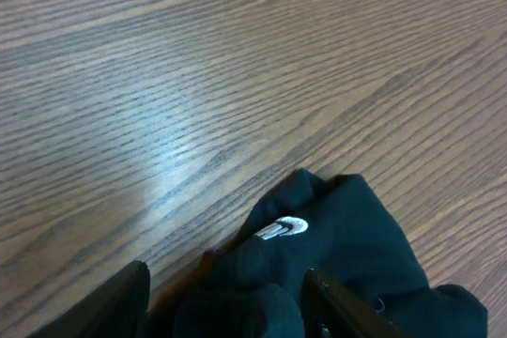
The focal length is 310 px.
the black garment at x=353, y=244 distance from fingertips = 14.2 centimeters
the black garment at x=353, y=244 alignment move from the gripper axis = 8.6 centimeters right and 6.4 centimeters down
